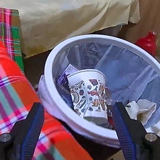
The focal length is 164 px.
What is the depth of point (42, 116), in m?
0.111
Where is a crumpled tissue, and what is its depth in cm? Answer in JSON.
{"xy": [145, 107], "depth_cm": 29.0}
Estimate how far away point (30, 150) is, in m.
0.079
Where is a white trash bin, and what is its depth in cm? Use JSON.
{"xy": [107, 135], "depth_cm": 18.8}
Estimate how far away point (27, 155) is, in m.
0.073
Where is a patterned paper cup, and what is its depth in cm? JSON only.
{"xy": [89, 95], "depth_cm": 23.6}
